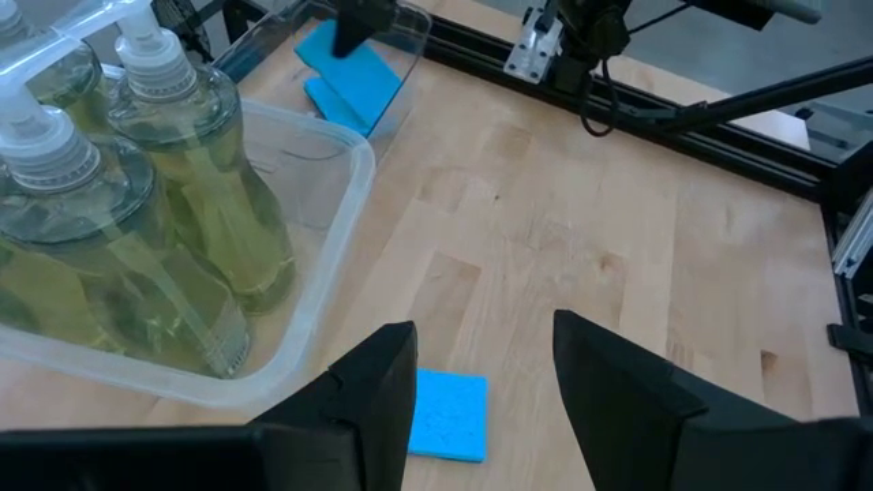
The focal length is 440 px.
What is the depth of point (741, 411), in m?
0.06
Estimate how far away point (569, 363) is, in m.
0.09
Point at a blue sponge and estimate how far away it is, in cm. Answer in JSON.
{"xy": [446, 437], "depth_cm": 32.6}
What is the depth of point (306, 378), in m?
0.35
